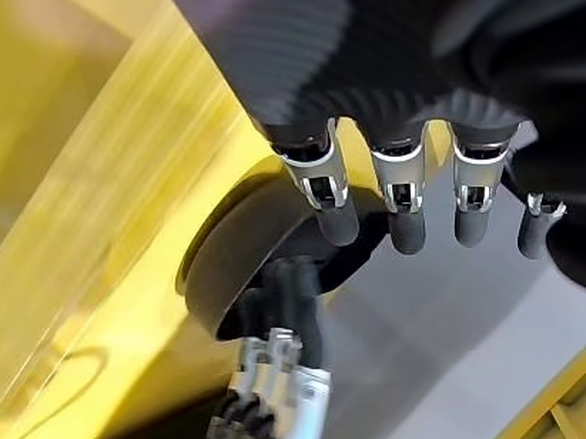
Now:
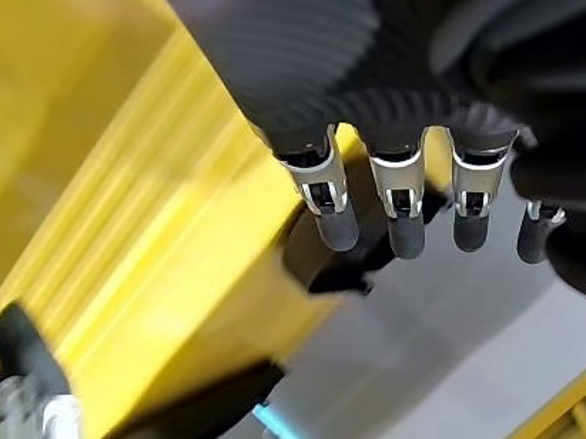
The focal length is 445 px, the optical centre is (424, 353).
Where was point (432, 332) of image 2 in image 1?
[412, 348]
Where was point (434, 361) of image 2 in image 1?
[415, 376]
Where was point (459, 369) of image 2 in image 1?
[441, 384]
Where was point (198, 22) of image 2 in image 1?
on the gripper
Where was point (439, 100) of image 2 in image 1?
on the gripper
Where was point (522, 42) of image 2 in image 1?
on the gripper
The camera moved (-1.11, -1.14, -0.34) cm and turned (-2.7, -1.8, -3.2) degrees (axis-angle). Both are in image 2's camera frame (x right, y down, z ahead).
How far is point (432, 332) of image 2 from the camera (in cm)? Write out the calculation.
In image 1: (412, 348)
Lens distortion: small
Without the rotation = (412, 348) rotated by (2.7, 1.8, 3.2) degrees = (427, 327)
Disparity in x = 427 - 432 = -5 px, too small to triangulate
Estimated depth ≈ 91.6 cm
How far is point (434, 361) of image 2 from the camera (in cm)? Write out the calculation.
In image 1: (415, 376)
Lens distortion: small
Without the rotation = (415, 376) rotated by (2.7, 1.8, 3.2) degrees = (428, 355)
Disparity in x = 428 - 434 = -6 px, too small to triangulate
Estimated depth ≈ 92.6 cm
